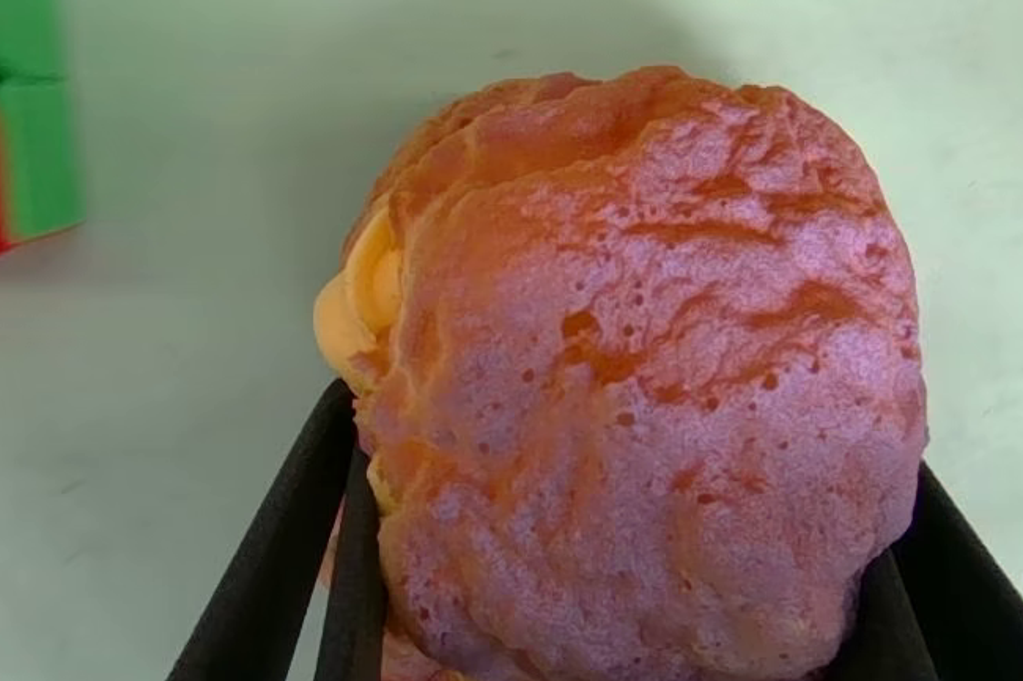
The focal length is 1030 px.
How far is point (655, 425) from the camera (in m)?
0.088
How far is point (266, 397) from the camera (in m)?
0.145
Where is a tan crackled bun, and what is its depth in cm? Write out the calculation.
Position in the image: (619, 302)
Endpoints: (373, 463), (920, 359)
Size in pixels = √((920 - 373)² + (463 - 359)²) = 557 px
Real size ≈ 5.3 cm
Depth = focal length × real size / size in pixels = 1030 × 5.3 / 557 = 9.8 cm
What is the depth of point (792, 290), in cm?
9.1
